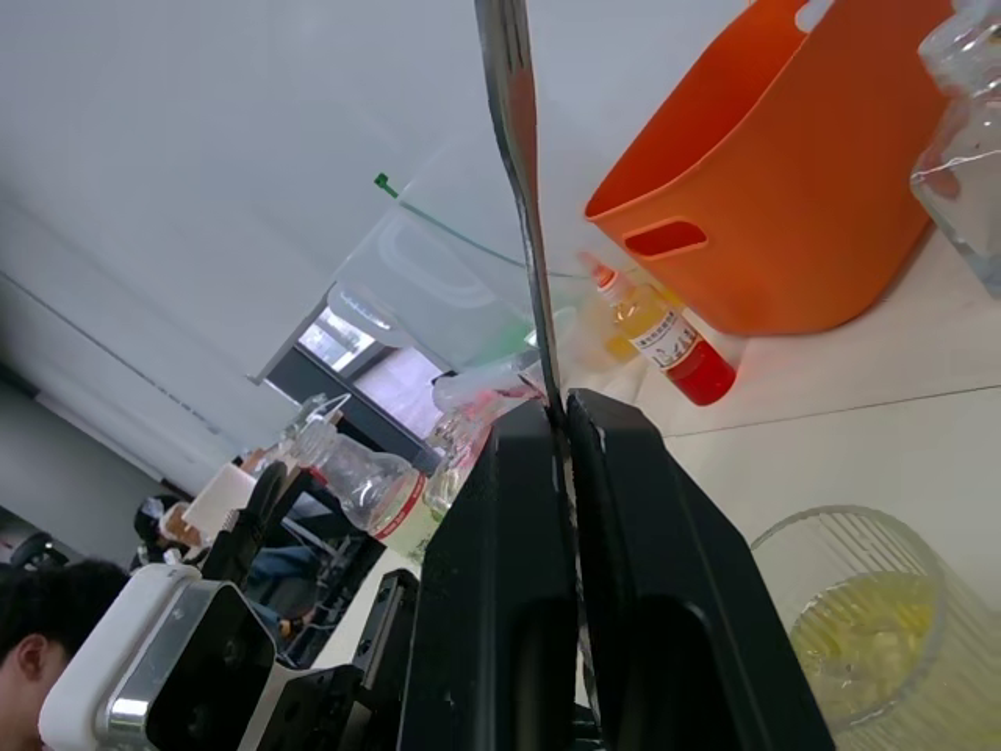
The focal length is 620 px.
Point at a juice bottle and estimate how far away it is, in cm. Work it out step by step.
Location: (645, 316)
Opposite edges: (632, 343), (670, 305)
Span in pixels = √((670 - 632)² + (343 - 305)²) = 54 px
True span ≈ 3.7 cm
Distance = focal length · true span / span in pixels = 620 · 3.7 / 54 = 42.5 cm
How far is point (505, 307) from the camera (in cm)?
64.5
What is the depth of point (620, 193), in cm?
49.5
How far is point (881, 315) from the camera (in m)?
0.377
